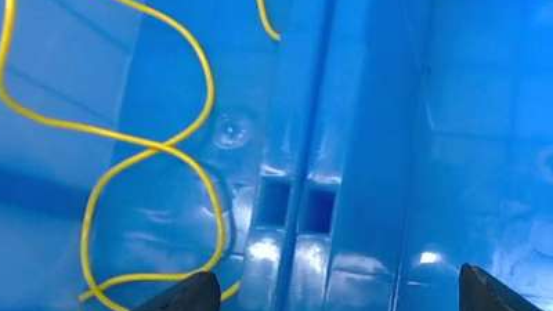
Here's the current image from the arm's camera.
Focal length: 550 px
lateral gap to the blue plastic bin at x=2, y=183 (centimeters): 13.6 to the left
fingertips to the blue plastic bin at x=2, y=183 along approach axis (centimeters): 6.6
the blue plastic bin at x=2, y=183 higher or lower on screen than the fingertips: higher
